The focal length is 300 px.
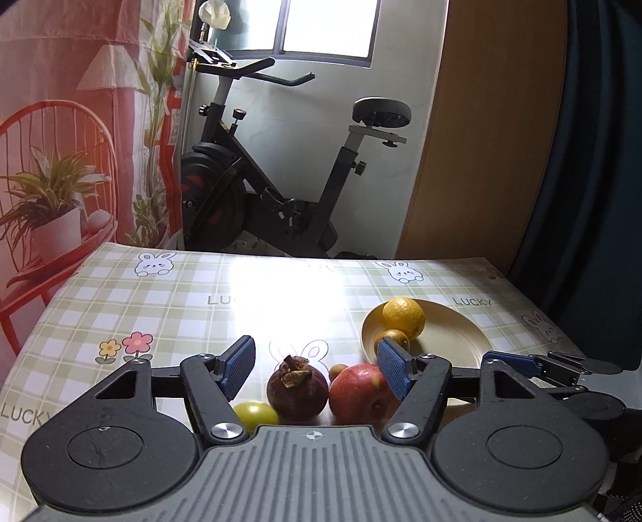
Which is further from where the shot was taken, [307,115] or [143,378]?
[307,115]

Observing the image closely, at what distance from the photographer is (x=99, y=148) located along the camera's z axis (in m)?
0.525

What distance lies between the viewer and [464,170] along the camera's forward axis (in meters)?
0.611

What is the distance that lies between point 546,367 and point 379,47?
1.311m

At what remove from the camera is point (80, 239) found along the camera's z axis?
51.7cm

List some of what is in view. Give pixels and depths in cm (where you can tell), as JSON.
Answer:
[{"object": "dark mangosteen", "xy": [297, 392], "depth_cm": 25.1}, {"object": "yellow-green fruit", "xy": [255, 414], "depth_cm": 22.9}, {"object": "beige plate", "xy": [458, 337], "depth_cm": 40.2}, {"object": "wooden panel", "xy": [482, 141], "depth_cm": 56.4}, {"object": "dark curtain", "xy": [594, 161]}, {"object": "small orange", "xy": [395, 339]}]

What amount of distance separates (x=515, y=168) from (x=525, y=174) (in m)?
0.031

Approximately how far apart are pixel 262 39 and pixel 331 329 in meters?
1.537

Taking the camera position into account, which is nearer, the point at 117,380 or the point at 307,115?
the point at 117,380

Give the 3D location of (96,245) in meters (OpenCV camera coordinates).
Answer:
(-0.515, -0.060, 0.570)

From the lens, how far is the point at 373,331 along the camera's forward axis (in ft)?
1.271

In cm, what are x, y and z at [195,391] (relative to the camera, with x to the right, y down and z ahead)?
(-3.6, 3.6, 7.9)

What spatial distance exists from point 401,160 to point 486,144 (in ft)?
2.399

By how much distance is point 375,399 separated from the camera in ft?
0.832

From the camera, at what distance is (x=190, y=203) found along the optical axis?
124.8 cm

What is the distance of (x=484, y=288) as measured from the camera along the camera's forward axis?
21.53 inches

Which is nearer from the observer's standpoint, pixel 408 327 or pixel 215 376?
pixel 215 376

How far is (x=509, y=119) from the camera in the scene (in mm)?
516
